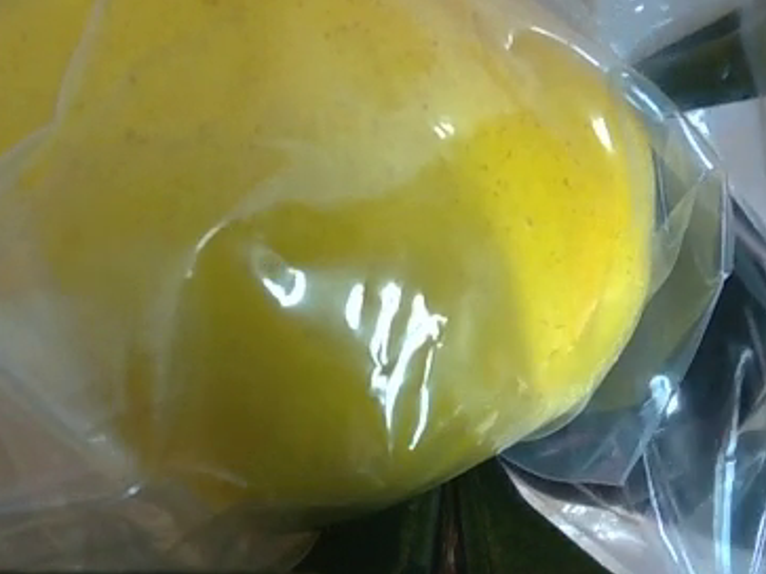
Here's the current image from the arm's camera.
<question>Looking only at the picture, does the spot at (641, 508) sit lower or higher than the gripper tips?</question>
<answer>In the picture, the spot at (641, 508) appears lower than the gripper tips.</answer>
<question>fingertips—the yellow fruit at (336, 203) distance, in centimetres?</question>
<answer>The fingertips are 7.2 centimetres from the yellow fruit at (336, 203).</answer>
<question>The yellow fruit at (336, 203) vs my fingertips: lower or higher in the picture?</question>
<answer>In the picture, the yellow fruit at (336, 203) appears higher than the fingertips.</answer>
